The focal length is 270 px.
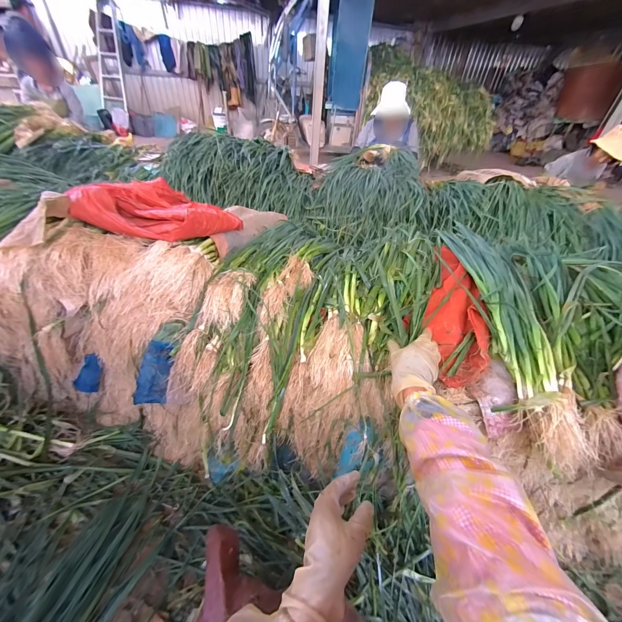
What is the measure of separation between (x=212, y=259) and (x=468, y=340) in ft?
2.28

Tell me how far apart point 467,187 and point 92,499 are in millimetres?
2013

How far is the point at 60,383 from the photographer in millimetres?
793

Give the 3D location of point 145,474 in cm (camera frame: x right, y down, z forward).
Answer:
(-48.5, 47.8, 79.5)

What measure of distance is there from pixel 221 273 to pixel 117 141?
2206 millimetres

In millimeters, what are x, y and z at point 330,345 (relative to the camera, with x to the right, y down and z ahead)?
(44, 76, 604)

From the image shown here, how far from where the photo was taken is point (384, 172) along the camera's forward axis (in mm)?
1596

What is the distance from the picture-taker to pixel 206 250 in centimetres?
76.6

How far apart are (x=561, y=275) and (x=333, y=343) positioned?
2.086ft

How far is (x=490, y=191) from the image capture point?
1.43 meters

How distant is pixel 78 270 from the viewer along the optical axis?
2.208 feet

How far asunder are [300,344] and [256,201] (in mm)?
1077

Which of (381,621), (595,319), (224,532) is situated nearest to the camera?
(224,532)

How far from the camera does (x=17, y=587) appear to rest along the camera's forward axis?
23.37 inches

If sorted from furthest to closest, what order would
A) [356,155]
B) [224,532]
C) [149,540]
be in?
[356,155], [149,540], [224,532]

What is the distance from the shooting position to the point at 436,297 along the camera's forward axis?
670mm

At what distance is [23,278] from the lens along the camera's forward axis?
0.64 m

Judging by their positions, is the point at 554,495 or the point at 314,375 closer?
the point at 314,375

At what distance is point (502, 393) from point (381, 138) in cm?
237.2

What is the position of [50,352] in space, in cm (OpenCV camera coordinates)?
(-69.1, 11.0, 72.1)

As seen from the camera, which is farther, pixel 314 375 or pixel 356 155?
pixel 356 155

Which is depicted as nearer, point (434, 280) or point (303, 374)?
point (303, 374)

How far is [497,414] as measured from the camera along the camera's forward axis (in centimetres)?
50.1
